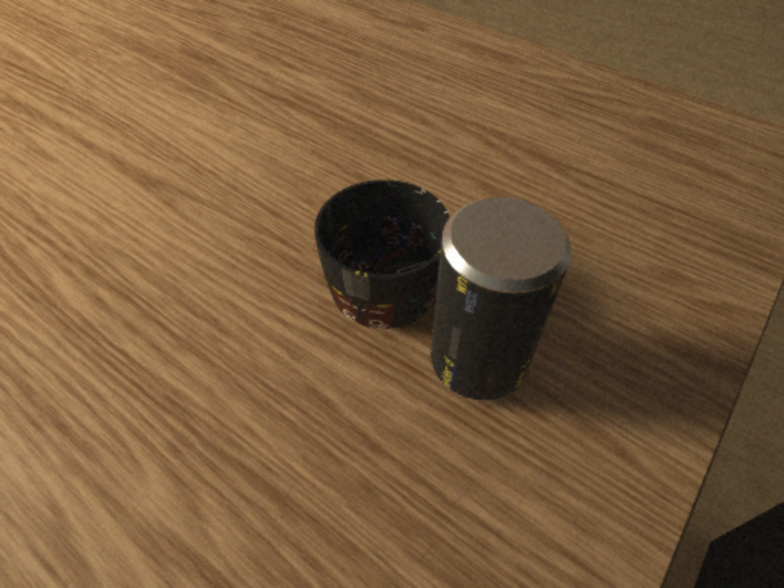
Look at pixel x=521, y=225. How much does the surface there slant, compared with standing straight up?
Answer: 90°.
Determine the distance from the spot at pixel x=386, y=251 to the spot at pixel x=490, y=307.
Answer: 17.1 cm.
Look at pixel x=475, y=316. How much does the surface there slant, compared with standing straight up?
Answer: 0°.
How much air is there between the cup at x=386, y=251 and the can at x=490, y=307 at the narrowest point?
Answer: 1.4 cm.
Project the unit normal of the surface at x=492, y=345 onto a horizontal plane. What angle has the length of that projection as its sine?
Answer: 90°.
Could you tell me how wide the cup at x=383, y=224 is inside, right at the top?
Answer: 8.7 cm.
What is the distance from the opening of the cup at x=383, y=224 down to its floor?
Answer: 6.0 cm.
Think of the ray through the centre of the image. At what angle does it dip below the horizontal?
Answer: 52°.
